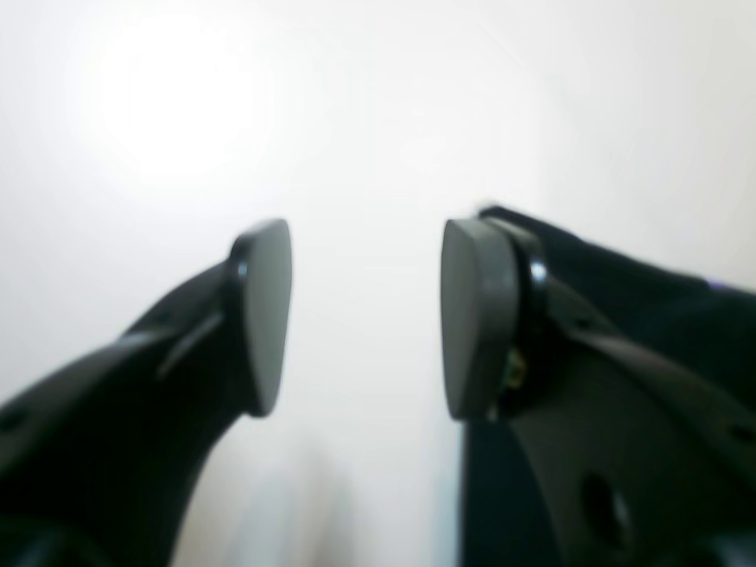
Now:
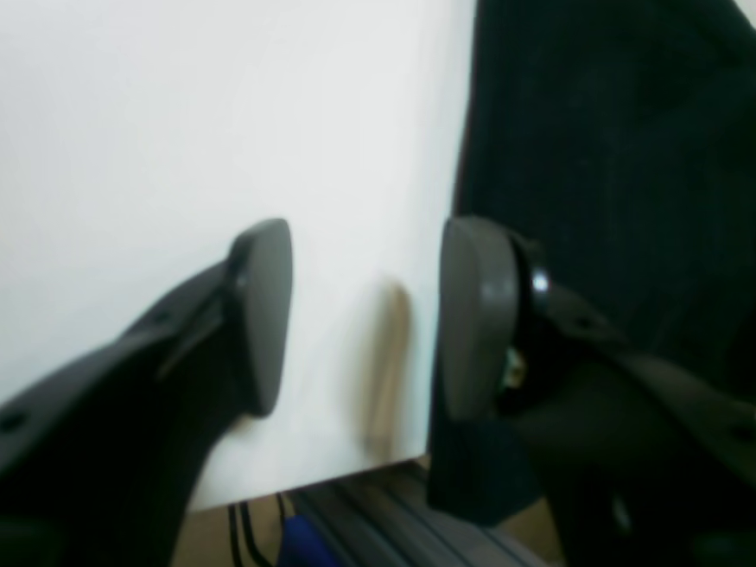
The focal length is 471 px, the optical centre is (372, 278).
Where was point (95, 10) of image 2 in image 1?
[303, 330]
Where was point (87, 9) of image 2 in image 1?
[301, 330]
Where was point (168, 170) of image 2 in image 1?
[328, 394]
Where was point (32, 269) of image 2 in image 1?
[272, 444]
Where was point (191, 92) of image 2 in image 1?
[339, 357]
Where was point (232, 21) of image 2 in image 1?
[357, 323]
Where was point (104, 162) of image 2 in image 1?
[303, 393]
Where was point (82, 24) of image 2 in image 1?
[298, 336]
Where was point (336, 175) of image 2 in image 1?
[407, 388]
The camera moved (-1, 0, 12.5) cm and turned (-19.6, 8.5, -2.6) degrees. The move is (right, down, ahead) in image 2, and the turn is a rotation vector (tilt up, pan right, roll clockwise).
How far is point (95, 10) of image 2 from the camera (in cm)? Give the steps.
In image 1: (303, 330)
Lens distortion: small
With the camera's turn undone = (303, 330) rotated by (19.6, -8.5, 2.6) degrees = (228, 160)
Disparity in y = 160 - 10 = 150 px
Pixels from centre = 160 - 278 = -118 px
Depth = (focal length · move down - pixels from centre · move ahead) / disparity = (471 · 0 - (-118) · 12.5) / 150 = (0 - (-1475)) / 150 = 1475 / 150 = 9.8 cm
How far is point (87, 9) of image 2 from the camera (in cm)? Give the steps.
In image 1: (301, 330)
Lens distortion: small
With the camera's turn undone = (301, 330) rotated by (19.6, -8.5, 2.6) degrees = (226, 160)
Disparity in y = 160 - 9 = 151 px
Pixels from centre = 160 - 278 = -118 px
Depth = (focal length · move down - pixels from centre · move ahead) / disparity = (471 · 0 - (-118) · 12.5) / 151 = (0 - (-1475)) / 151 = 1475 / 151 = 9.8 cm
